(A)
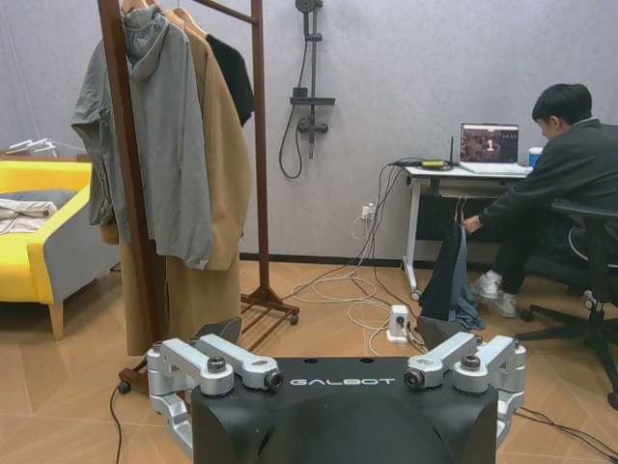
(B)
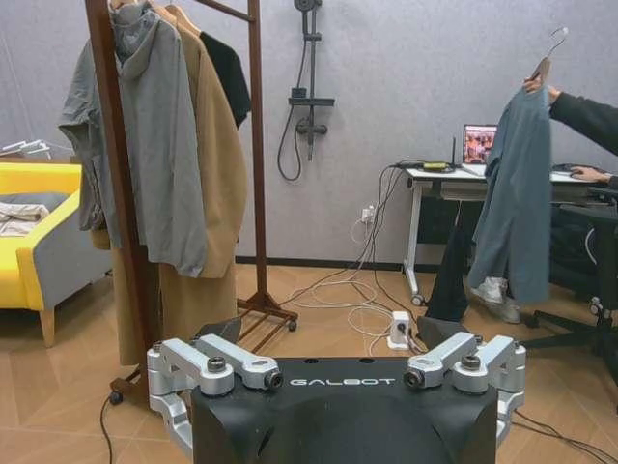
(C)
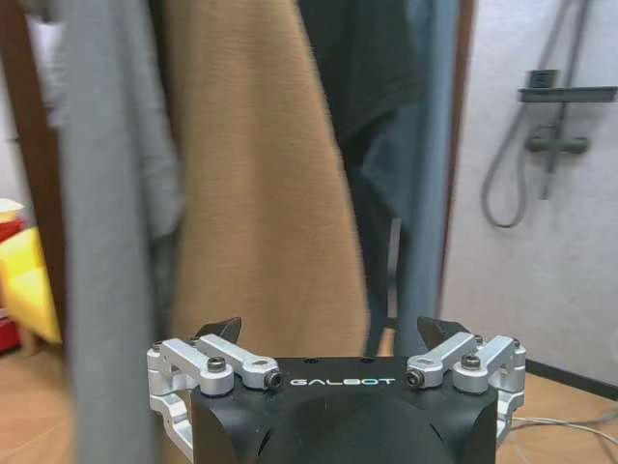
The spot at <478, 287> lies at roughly 1.63 m from the camera.
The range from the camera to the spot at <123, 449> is 0.23 m.
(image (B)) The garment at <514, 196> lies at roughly 1.23 m from the camera.
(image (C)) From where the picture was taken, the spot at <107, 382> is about 0.23 m away.
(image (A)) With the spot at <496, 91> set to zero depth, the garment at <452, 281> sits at -0.51 m.
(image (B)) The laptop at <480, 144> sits 2.17 m from the camera.
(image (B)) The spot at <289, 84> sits 2.34 m from the camera.
